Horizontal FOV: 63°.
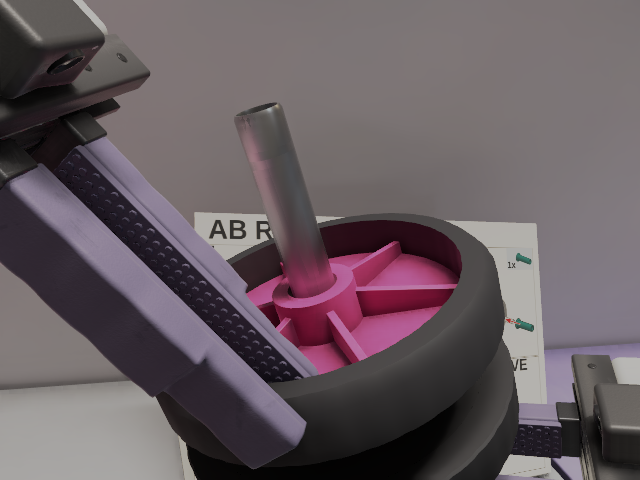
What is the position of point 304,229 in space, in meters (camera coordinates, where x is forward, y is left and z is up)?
(0.239, 0.007, 0.005)

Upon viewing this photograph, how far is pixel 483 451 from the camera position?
217 mm

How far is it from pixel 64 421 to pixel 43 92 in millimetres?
529

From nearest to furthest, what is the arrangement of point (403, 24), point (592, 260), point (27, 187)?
point (27, 187) < point (403, 24) < point (592, 260)

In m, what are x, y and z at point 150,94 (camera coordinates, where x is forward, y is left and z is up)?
(0.532, 0.172, 0.147)

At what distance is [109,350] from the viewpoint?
0.162 metres

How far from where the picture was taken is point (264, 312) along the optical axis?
0.889ft

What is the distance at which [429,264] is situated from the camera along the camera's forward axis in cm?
29.2

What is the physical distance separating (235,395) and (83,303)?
5.4 cm

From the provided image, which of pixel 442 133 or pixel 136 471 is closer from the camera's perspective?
pixel 136 471

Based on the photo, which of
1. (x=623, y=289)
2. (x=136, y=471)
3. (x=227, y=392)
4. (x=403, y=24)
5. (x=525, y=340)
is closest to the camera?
(x=227, y=392)

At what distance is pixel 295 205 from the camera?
0.234 m

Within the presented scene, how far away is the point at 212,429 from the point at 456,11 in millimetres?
568

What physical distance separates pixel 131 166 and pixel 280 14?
0.410m

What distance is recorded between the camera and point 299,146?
60.8 cm

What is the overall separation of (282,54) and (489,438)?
45.3 centimetres

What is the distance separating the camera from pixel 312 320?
245mm

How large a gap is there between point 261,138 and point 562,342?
2.824ft

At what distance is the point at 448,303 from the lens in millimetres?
212

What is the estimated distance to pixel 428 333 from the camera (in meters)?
0.198

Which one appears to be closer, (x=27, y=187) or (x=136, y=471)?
(x=27, y=187)

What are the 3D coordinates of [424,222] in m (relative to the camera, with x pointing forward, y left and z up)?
(0.291, -0.058, 0.010)

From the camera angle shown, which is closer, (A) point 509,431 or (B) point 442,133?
(A) point 509,431
